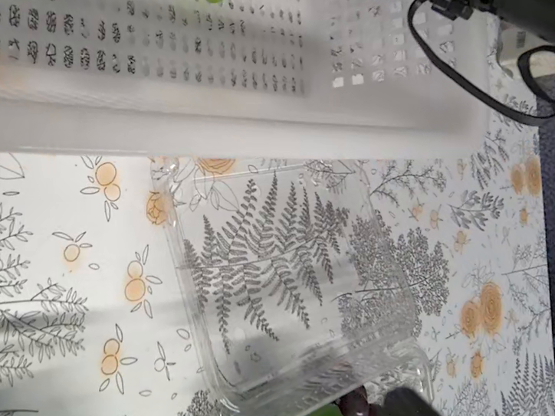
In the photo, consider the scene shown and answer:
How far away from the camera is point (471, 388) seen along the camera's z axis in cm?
54.4

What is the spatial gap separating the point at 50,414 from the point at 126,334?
5.1cm

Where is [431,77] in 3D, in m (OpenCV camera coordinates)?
(0.091, -0.078, 0.345)

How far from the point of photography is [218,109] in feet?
1.05

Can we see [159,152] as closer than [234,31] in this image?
Yes

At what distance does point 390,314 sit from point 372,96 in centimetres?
17.1

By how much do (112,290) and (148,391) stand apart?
56 mm

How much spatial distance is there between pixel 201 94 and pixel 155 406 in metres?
0.17

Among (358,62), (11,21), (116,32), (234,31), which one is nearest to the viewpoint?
(11,21)

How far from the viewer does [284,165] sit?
14.62 inches

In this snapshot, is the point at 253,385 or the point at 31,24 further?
the point at 253,385

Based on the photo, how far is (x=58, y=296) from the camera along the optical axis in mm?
247

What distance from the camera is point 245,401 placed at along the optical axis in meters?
0.34

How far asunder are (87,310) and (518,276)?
0.49 metres

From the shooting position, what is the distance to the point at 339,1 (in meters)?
0.37

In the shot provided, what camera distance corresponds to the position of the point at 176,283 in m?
0.30

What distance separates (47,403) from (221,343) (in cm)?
11.1

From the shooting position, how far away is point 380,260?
0.45m

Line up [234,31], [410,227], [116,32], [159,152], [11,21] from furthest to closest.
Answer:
[410,227] > [234,31] > [116,32] > [11,21] > [159,152]

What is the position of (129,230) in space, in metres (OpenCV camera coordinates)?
(-0.081, 0.012, 0.277)

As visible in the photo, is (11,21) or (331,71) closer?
(11,21)

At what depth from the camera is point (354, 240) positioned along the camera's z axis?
0.42 m

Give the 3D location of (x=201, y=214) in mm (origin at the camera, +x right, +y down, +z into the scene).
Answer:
(-47, 3, 315)
